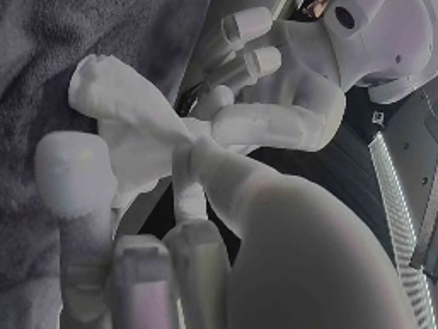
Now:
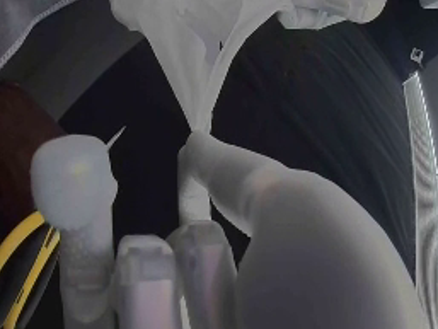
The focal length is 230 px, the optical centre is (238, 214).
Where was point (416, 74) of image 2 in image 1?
[380, 134]
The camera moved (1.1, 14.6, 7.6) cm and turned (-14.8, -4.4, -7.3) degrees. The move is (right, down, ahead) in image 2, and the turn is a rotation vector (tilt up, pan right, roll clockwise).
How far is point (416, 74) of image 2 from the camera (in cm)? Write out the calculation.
Same point in image 1: (380, 134)
Lens distortion: too large to triangulate
Depth by eye ≈ 177.2 cm
